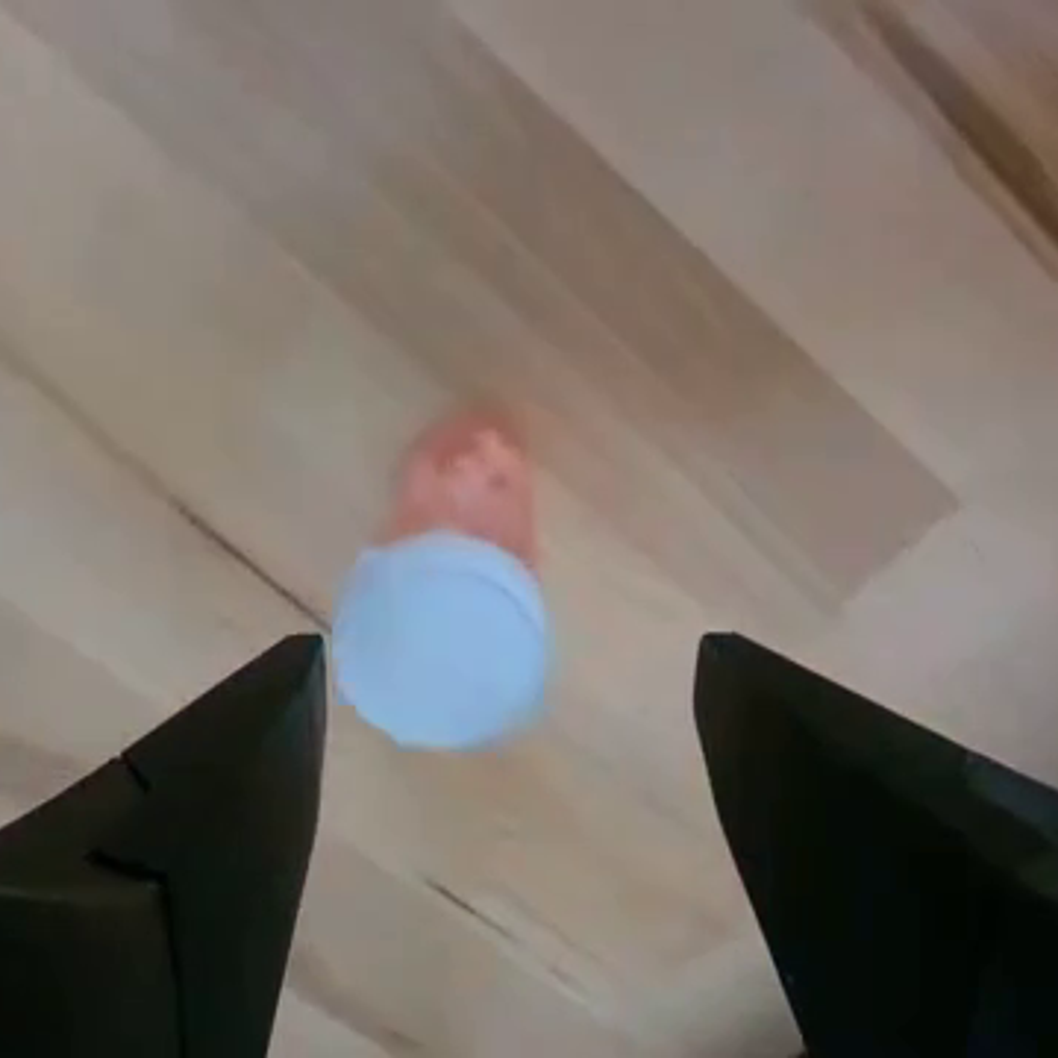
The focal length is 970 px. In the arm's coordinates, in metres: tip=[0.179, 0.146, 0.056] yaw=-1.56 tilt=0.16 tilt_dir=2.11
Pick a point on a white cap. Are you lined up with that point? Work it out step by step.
White cap: at (442, 630)
Going straight down, the gripper lands at: (534, 640)
Offset right in the picture: about -0.011 m
Offset up in the picture: about 0.001 m
Picture right, in the arm's axes = (cos(yaw), sin(yaw)) = (cos(-1.56), sin(-1.56)) = (0.011, -1.000)
Picture up, in the arm's axes = (-sin(yaw), cos(yaw)) = (1.000, 0.011)
Move = offset right * picture right + offset up * picture up = -0.011 * (0.011, -1.000) + 0.001 * (1.000, 0.011) = (0.001, 0.011) m
Goal = tip + move = (0.179, 0.146) + (0.001, 0.011) = (0.180, 0.157) m
Length of the move = sqrt(0.001^2 + 0.011^2) = 0.011 m
Lined up (within 0.02 m)? 0.011 < 0.02, so yes
